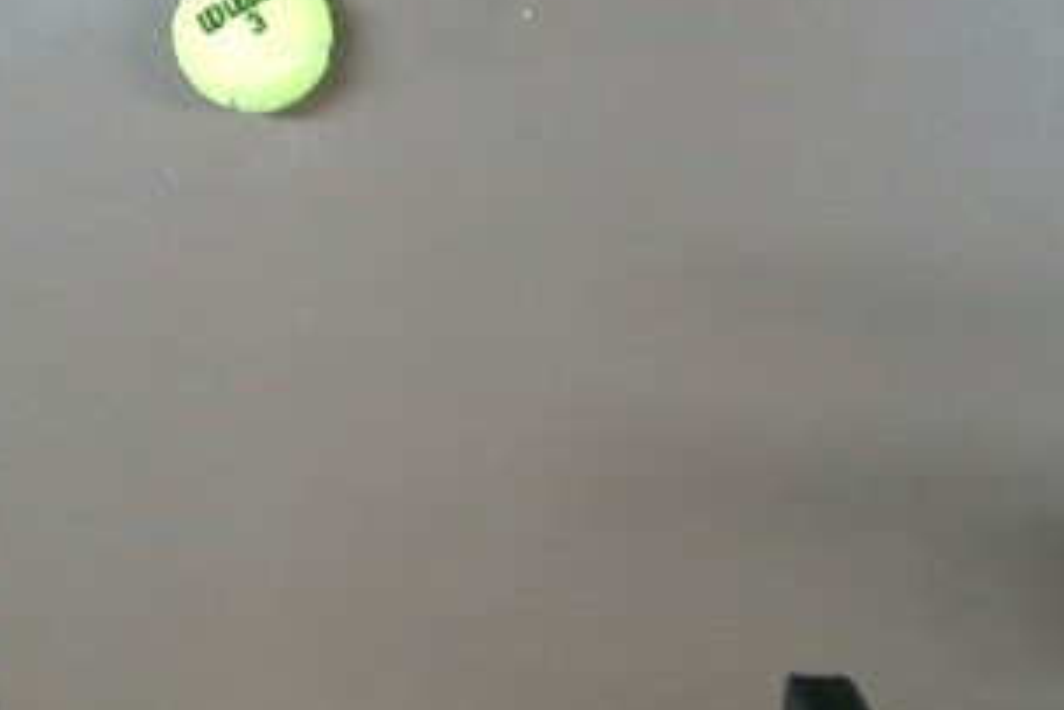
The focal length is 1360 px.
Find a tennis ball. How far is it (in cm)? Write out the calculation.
Pixel: (253, 29)
Edge pixels: (173, 33), (330, 33)
Apparent size = 330 − 173 = 157 px
Physical size ≈ 6.7 cm
Distance = focal length × physical size / apparent size = 1360 × 6.7 / 157 = 58.0 cm
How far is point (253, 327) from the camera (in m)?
0.646
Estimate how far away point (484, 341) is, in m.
0.646
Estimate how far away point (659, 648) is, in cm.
66.2
